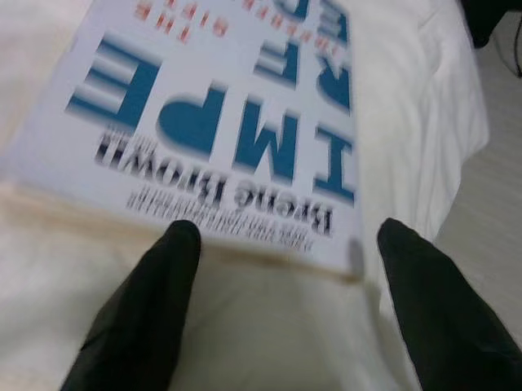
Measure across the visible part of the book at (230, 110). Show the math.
True span ≈ 13.2 cm
Edge pixels: (57, 66), (355, 142)
Apparent span = √((355 - 57)² + (142 - 66)²) = 308 px
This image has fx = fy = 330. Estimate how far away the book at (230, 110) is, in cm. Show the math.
Distance from the camera = focal length · true span / apparent span = 330 · 13.2 / 308 = 14.1 cm
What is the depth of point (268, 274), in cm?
12.4
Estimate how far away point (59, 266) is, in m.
0.101
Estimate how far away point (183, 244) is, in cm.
8.5
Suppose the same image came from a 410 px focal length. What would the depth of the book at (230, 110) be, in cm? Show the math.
Distance from the camera = focal length · true span / apparent span = 410 · 13.2 / 308 = 17.6 cm
